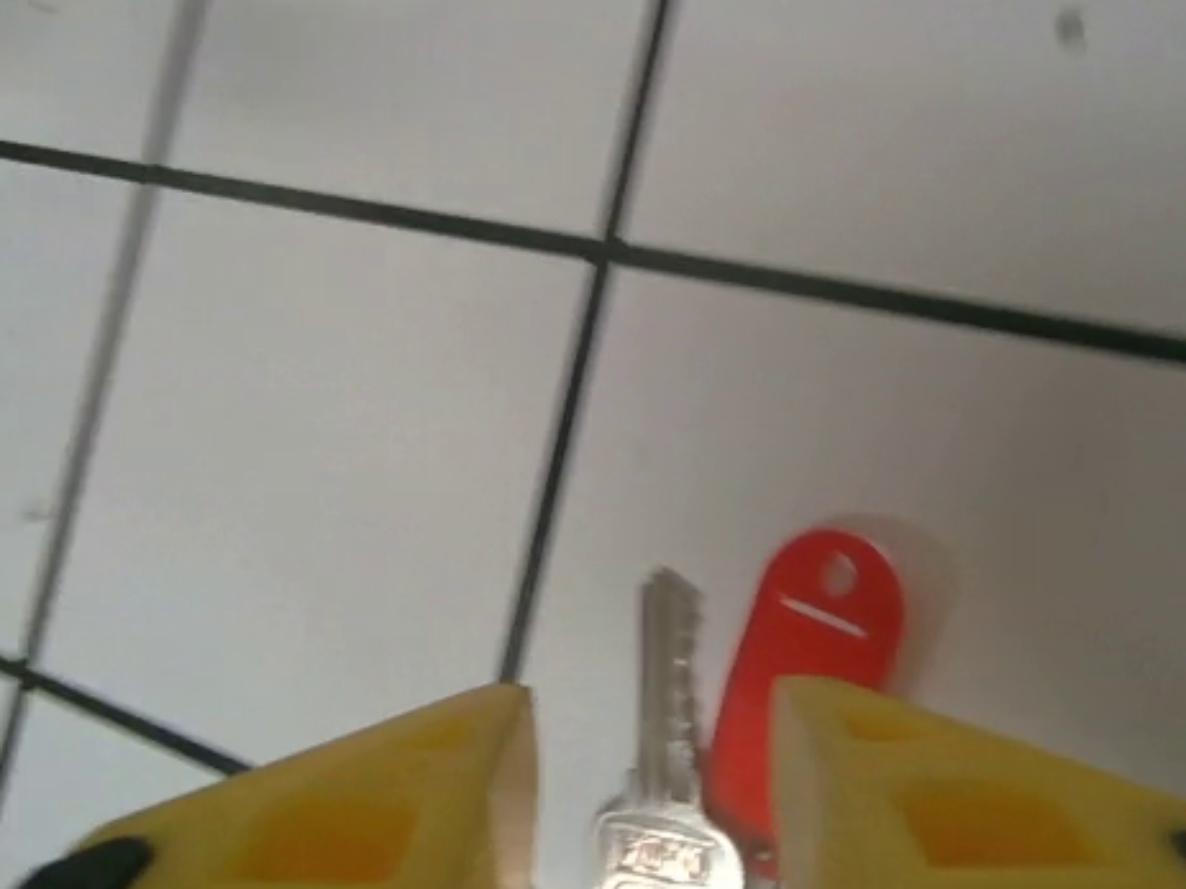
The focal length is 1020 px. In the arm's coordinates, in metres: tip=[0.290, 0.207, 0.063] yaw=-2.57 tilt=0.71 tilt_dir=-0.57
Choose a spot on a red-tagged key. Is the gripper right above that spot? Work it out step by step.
Red-tagged key: at (803, 634)
Going straight down, the gripper lands at: (780, 664)
Gap right in the picture ≈ 0.003 m
Gap up in the picture ≈ 0.005 m
Picture right, in the arm's axes = (cos(yaw), sin(yaw)) = (cos(-2.57), sin(-2.57)) = (-0.841, -0.541)
Picture up, in the arm's axes = (-sin(yaw), cos(yaw)) = (0.541, -0.841)
Move = gap right * picture right + gap up * picture up = 0.003 * (-0.841, -0.541) + 0.005 * (0.541, -0.841) = (0.000, -0.006) m
Target = tip + move = (0.290, 0.207) + (0.000, -0.006) = (0.290, 0.201) m
Distance to move = sqrt(0.000^2 + (-0.006)^2) = 0.006 m
Lined up (within 0.02 m)? 0.006 < 0.02, so yes
